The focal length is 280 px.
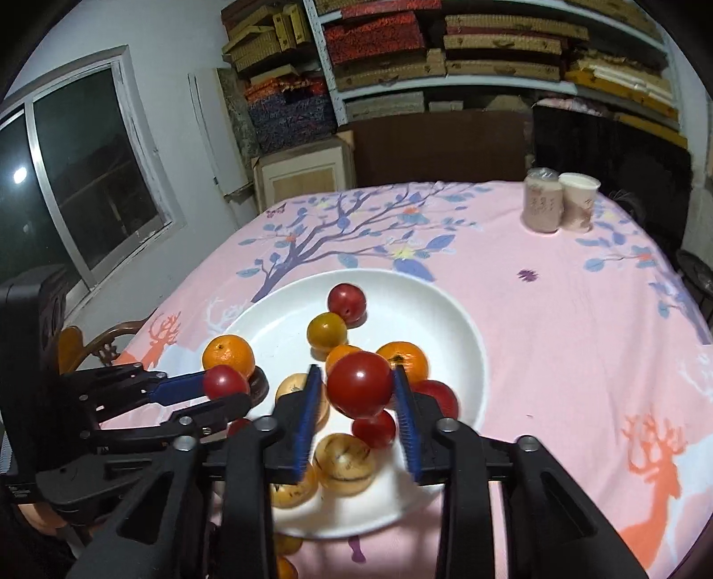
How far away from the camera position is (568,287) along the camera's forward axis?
25.3 cm

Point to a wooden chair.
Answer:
(111,338)

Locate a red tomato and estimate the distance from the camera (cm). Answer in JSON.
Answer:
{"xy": [360, 385], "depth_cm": 11.0}

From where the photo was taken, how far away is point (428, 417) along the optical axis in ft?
0.270

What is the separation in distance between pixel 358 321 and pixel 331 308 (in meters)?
0.034

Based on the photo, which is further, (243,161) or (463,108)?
(243,161)

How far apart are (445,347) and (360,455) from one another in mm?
118

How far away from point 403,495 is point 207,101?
1.782 m

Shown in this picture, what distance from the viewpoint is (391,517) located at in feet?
0.383

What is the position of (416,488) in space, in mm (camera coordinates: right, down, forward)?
(35, 109, 133)

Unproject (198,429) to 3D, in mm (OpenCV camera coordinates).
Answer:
(-84, 66, 115)

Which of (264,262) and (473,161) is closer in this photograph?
(264,262)

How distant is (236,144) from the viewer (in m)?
1.338

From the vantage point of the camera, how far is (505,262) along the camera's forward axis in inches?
12.47

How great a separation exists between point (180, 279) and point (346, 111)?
4.013 ft

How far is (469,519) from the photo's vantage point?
0.136 ft

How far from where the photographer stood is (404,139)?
111.4 cm

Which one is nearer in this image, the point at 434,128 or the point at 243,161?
the point at 434,128

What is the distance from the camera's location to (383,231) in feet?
1.448
